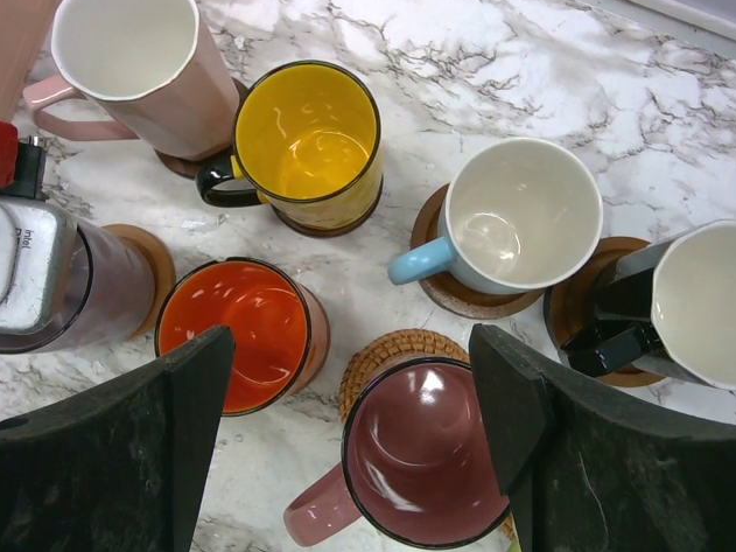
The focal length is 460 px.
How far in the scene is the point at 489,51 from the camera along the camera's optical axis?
0.37 meters

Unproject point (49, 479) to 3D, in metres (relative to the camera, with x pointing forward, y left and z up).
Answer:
(0.063, 0.044, -0.028)

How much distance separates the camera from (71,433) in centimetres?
6.8

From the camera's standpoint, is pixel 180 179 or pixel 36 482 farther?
pixel 180 179

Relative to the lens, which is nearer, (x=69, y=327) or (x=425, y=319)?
(x=69, y=327)

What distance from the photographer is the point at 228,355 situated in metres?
0.14

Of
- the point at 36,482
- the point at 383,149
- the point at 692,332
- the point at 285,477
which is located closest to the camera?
the point at 36,482

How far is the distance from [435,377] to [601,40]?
0.30 m

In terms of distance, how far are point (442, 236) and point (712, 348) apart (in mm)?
156

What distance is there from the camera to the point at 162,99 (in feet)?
0.84

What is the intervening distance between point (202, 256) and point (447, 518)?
252 mm

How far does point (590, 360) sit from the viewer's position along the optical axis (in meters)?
0.23

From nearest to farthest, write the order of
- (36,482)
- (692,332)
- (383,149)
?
1. (36,482)
2. (692,332)
3. (383,149)

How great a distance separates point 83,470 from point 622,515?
81mm

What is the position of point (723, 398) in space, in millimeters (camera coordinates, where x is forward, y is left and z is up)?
(330, -261, -90)

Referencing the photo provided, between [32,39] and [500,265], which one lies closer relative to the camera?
[500,265]

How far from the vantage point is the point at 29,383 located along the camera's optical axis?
347 millimetres

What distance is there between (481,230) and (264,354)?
7.19 inches

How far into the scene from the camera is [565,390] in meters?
0.09

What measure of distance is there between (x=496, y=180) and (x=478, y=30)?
17.1 centimetres

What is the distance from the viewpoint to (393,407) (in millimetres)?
321

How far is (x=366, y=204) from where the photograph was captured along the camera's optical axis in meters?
0.33

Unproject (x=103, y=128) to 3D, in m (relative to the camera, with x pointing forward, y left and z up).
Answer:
(0.312, 0.181, 0.100)
